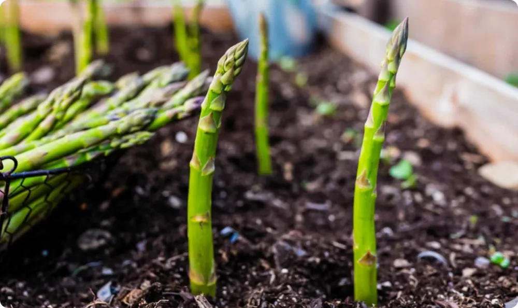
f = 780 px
Okay, and how long is the asparagus spear at (372, 171)? Tell me briefly.
=> I'd put the asparagus spear at (372, 171) at 0.175 meters.
If you measured the small pebble in soil at (94, 239) with a tape, what would you get along its longest side? Tell me briefly.
=> Maybe 0.026 meters.
Who's farther from the camera here, the asparagus spear at (372, 171) or the small pebble in soil at (94, 239)? Tell me briefly.
=> The small pebble in soil lies farther out.
